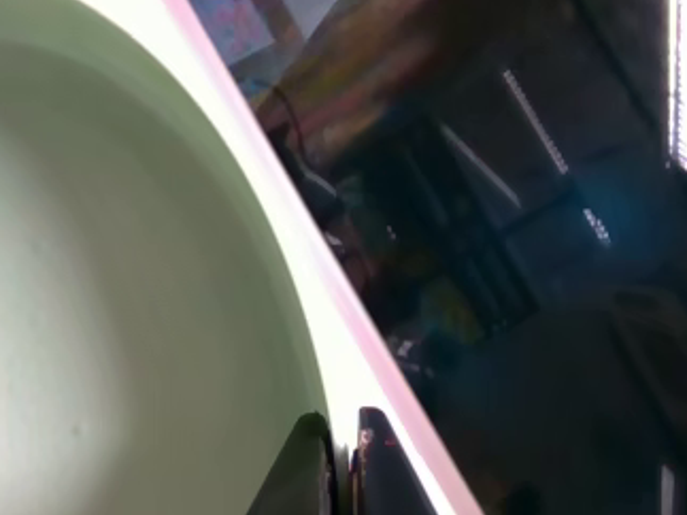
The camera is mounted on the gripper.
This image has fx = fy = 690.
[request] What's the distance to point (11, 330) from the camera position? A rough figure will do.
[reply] 14 centimeters
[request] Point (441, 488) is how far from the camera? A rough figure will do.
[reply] 55 centimeters
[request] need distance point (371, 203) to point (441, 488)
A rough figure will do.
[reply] 23 centimeters
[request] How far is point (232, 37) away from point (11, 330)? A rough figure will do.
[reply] 48 centimeters
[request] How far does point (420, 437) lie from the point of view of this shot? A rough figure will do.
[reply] 55 centimeters
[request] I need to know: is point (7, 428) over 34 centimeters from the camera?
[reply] no
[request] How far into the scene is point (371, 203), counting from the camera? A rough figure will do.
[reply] 59 centimeters
